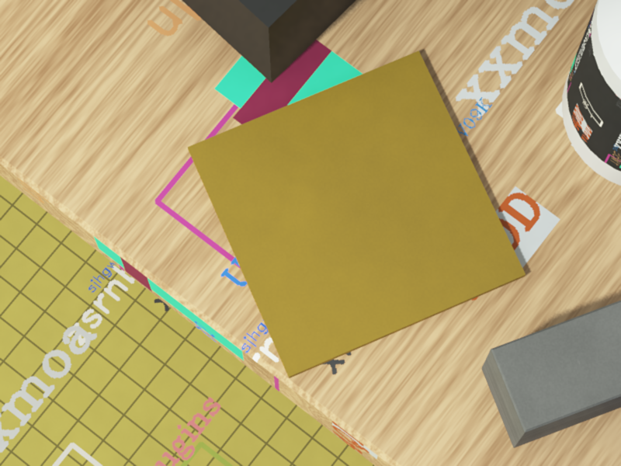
A straight line from the tile at (355, 213) to point (311, 241) would be 2 cm long.
The tile at (355, 213) lies at roughly 70 cm from the camera.
The straight-line distance between point (392, 79) and point (258, 346) is 11 cm.
The range from the camera to point (258, 346) is 69 cm.
As for point (16, 255) and point (440, 100), the farther away is point (16, 255).
A string stretched from point (150, 169) to point (440, 100) would measure 11 cm.
The distance separating point (101, 110) and point (16, 255) is roughly 63 cm.
